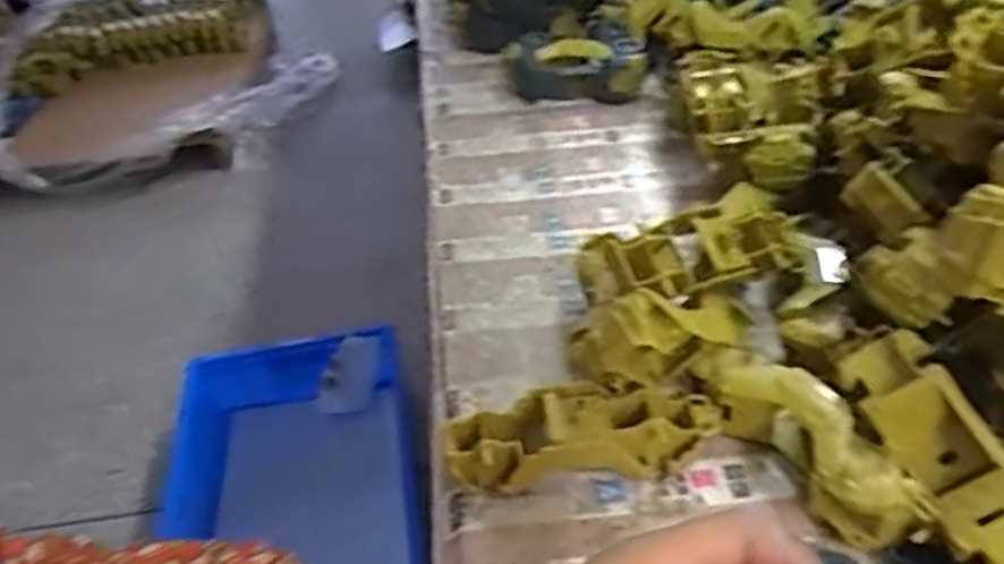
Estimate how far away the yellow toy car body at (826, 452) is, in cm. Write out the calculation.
Opposite edges: (711, 350), (906, 533)
Actual size ≈ 17.4 cm
Size in the image = √((906 − 711)² + (533 − 350)²) = 267 px
Focal length ≈ 810 px
Distance from the camera = focal length × actual size / size in the image = 810 × 17.4 / 267 = 52.8 cm
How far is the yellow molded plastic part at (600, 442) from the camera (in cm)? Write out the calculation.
Opposite edges: (444, 449), (723, 417)
Actual size ≈ 19.2 cm
Size in the image = √((723 − 444)² + (449 − 417)²) = 281 px
Distance from the camera = focal length × actual size / size in the image = 810 × 19.2 / 281 = 55.3 cm
